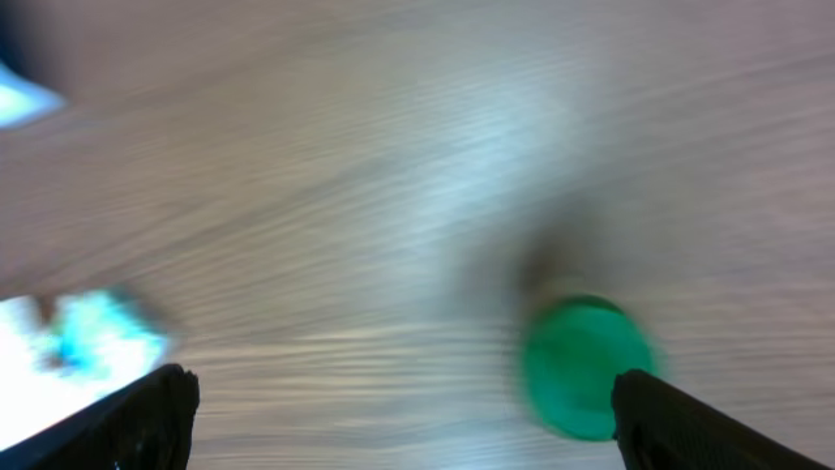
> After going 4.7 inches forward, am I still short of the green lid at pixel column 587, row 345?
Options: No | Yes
No
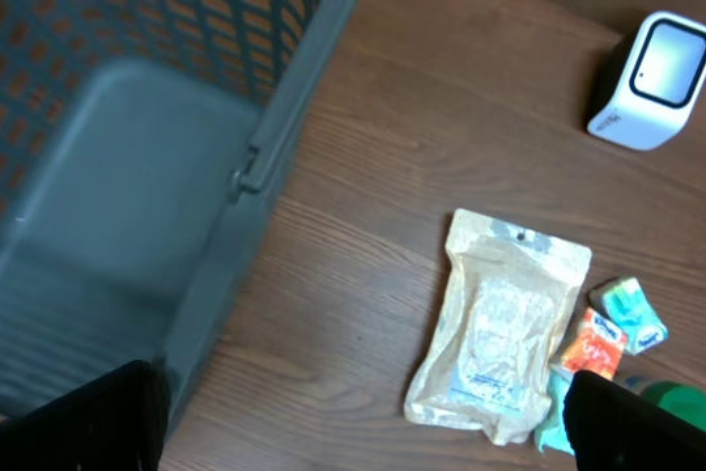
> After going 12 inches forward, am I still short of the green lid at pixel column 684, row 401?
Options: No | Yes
No
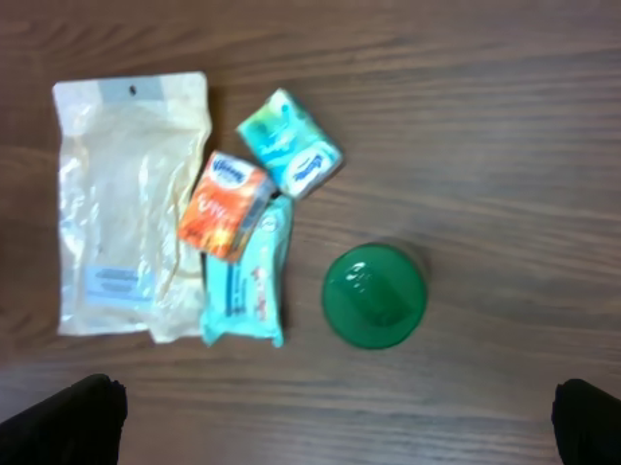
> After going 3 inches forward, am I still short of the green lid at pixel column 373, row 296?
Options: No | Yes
Yes
